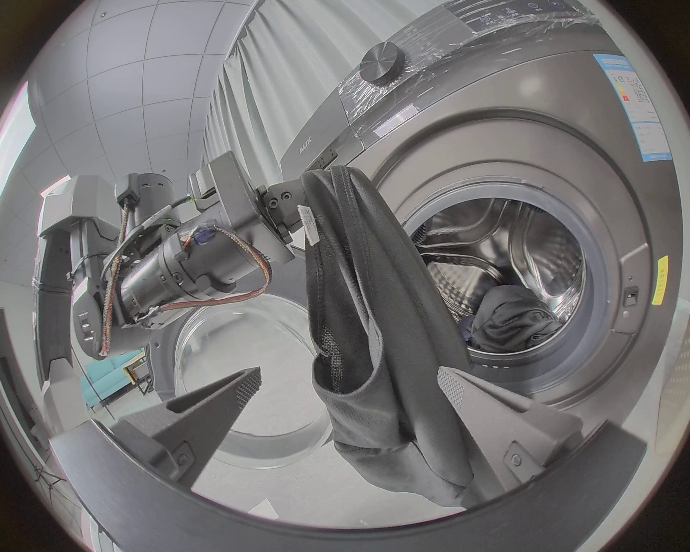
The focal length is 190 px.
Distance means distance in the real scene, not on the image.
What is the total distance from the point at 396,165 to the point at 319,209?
0.529 feet

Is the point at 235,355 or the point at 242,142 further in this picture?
the point at 242,142

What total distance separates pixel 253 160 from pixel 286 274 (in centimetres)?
151.3

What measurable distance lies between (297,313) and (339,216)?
21.6 cm

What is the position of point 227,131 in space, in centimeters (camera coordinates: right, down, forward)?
(-115.4, -140.9, 133.8)

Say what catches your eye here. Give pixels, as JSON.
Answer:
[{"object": "garment", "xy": [373, 323]}]

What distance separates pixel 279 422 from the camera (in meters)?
0.300

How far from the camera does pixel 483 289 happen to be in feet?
1.505

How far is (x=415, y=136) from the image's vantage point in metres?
0.177

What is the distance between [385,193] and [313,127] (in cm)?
17.6

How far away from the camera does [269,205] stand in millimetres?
128

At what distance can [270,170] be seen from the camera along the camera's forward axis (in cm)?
121.6

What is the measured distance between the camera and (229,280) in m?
0.129

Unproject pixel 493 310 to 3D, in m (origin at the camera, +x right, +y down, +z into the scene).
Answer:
(0.317, 0.075, 0.335)

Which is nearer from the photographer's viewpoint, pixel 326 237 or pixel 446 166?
pixel 326 237

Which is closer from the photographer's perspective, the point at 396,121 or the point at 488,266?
the point at 396,121

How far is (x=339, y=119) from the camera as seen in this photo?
0.221m

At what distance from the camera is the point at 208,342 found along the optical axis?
0.255 m
